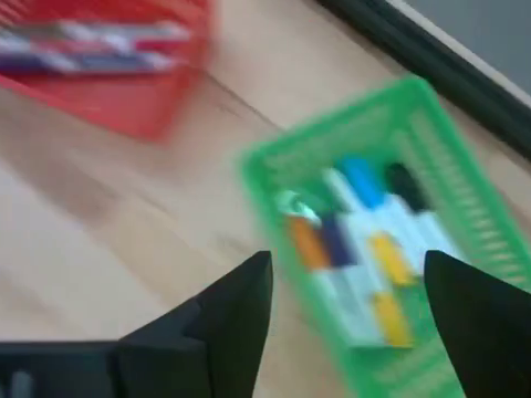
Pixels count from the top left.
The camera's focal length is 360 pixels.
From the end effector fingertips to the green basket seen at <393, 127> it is fourteen centimetres.
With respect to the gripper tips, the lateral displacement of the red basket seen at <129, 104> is thirteen centimetres to the left.
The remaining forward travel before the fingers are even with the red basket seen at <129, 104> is fifteen centimetres.
